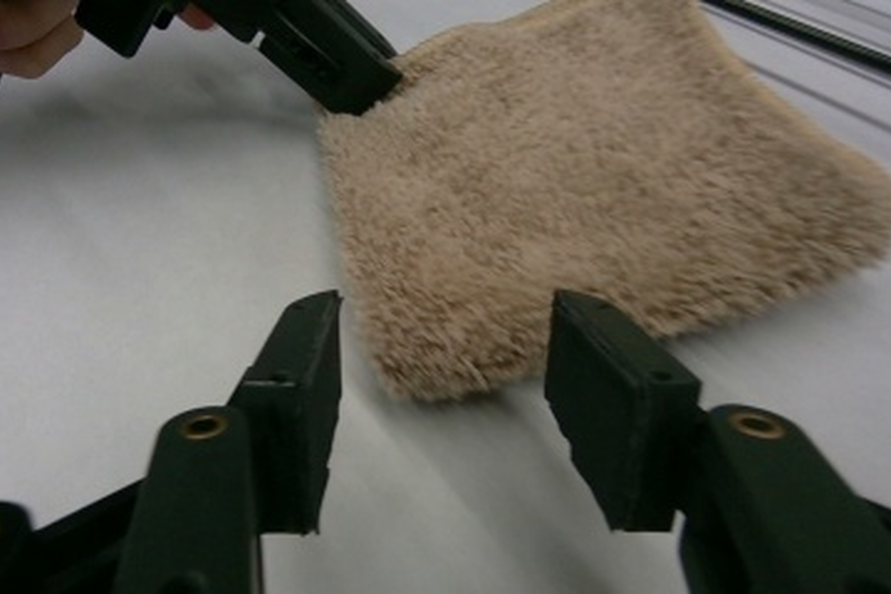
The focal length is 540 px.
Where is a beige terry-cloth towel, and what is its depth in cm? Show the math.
Location: (580, 157)
Edges: (342, 246), (802, 115)
Span in the image = √((802 - 342)² + (246 - 115)²) = 478 px
True span ≈ 12.6 cm
Depth = focal length × true span / span in the image = 540 × 12.6 / 478 = 14.2 cm
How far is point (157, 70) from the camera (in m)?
0.222
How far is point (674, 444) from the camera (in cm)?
6.9
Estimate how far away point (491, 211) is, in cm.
14.4
